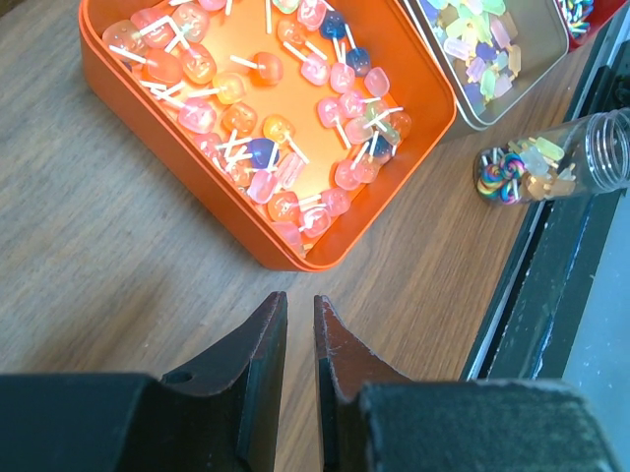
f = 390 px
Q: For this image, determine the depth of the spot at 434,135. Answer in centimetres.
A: 28.3 centimetres
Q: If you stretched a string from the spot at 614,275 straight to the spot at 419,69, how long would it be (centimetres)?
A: 41.3 centimetres
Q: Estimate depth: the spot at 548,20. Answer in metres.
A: 0.375 metres
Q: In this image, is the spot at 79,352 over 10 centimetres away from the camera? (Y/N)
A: Y
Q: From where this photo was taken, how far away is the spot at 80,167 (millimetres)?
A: 213 millimetres
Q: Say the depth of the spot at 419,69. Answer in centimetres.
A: 29.0 centimetres
